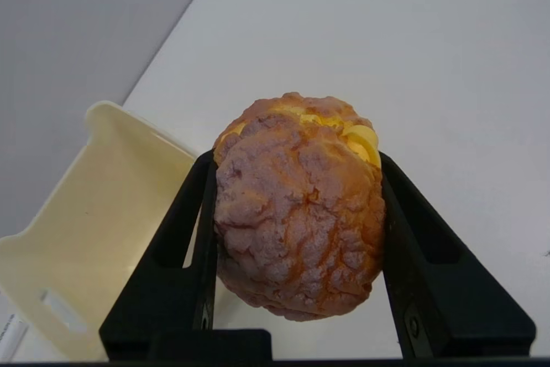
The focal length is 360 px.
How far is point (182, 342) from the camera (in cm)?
6.6
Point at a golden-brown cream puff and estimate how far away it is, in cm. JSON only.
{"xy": [299, 203], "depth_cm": 9.6}
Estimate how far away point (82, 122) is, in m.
0.348
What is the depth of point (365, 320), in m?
0.248
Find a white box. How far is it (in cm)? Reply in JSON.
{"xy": [92, 228], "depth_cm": 24.9}
